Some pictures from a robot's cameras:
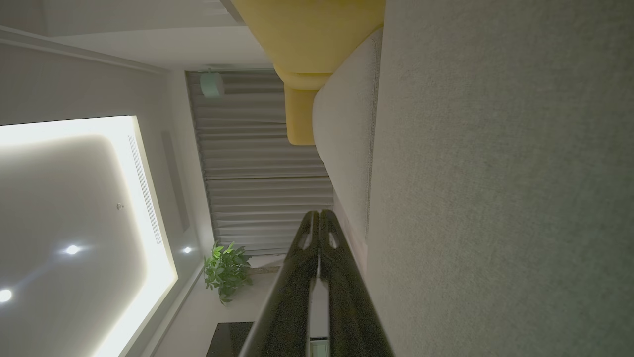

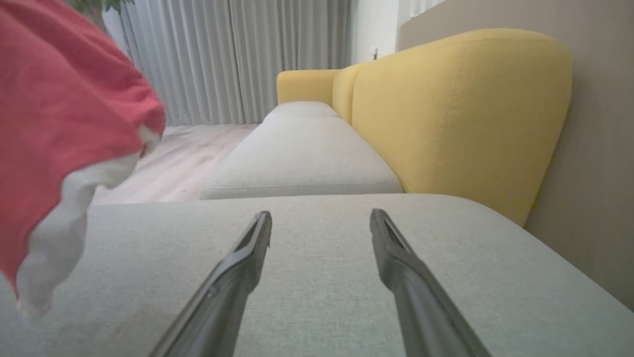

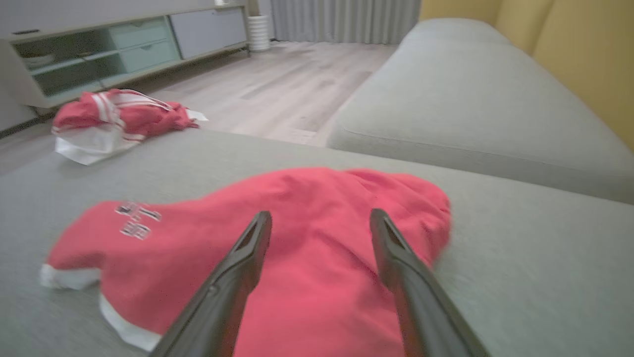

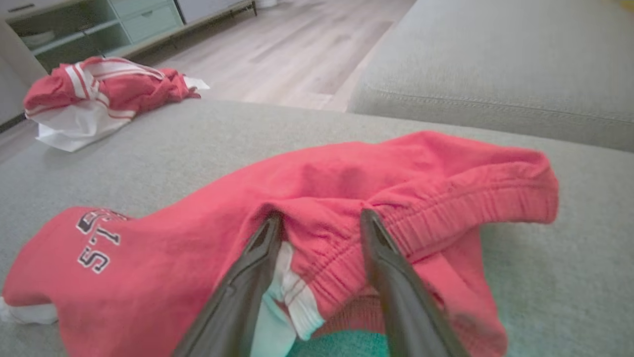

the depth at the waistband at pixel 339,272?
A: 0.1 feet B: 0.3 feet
B
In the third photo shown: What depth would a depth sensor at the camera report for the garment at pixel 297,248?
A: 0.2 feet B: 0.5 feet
B
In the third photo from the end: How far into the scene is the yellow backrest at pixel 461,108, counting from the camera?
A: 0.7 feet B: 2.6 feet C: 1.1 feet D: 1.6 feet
D
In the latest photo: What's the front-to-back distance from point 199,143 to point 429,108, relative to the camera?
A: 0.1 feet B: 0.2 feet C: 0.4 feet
C
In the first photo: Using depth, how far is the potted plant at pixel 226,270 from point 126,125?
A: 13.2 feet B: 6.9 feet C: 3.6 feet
B
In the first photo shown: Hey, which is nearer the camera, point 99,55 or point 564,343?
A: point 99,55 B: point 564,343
B
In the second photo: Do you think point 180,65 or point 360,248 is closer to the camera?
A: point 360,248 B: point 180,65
A
